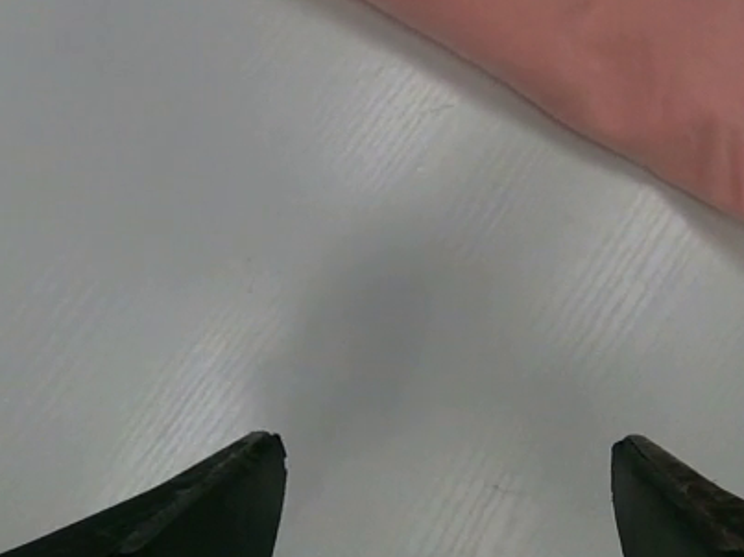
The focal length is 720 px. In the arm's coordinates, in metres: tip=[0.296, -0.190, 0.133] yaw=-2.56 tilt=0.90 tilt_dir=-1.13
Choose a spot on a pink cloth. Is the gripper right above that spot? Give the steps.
Pink cloth: at (696, 39)
Going straight down, the gripper lands at: (400, 406)
Offset right in the picture: about 0.104 m
Offset up in the picture: about 0.130 m
Picture right, in the arm's axes = (cos(yaw), sin(yaw)) = (cos(-2.56), sin(-2.56)) = (-0.836, -0.549)
Picture up, in the arm's axes = (-sin(yaw), cos(yaw)) = (0.549, -0.836)
Move = offset right * picture right + offset up * picture up = 0.104 * (-0.836, -0.549) + 0.130 * (0.549, -0.836) = (-0.016, -0.166) m
Goal = tip + move = (0.296, -0.190) + (-0.016, -0.166) = (0.280, -0.356) m
Distance to move = sqrt((-0.016)^2 + (-0.166)^2) = 0.167 m
Lined up (within 0.02 m)? 0.167 >= 0.02, so no
